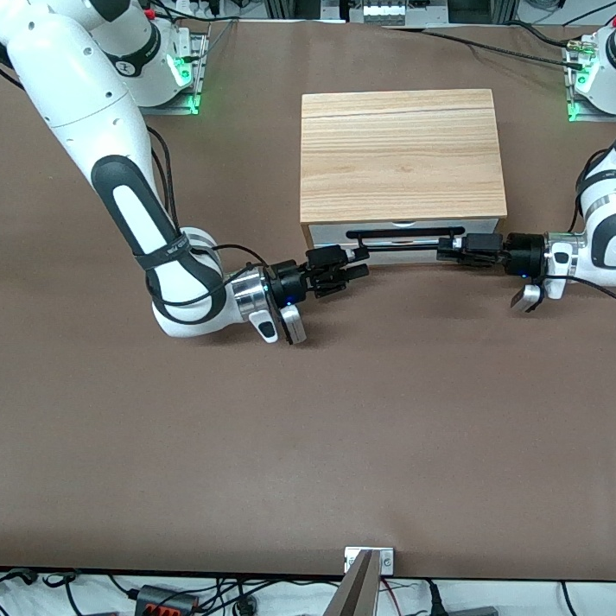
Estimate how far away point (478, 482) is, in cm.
101.0
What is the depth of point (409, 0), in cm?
222.0
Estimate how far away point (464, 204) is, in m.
0.951
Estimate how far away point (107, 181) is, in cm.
70.4
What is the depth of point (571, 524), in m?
0.987
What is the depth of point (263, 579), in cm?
95.6
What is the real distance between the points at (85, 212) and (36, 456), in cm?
49.6
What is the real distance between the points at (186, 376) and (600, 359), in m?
0.793
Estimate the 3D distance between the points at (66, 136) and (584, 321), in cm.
92.2
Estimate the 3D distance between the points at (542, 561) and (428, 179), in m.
0.684
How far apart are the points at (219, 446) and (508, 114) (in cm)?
92.9
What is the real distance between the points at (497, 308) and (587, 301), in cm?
18.2
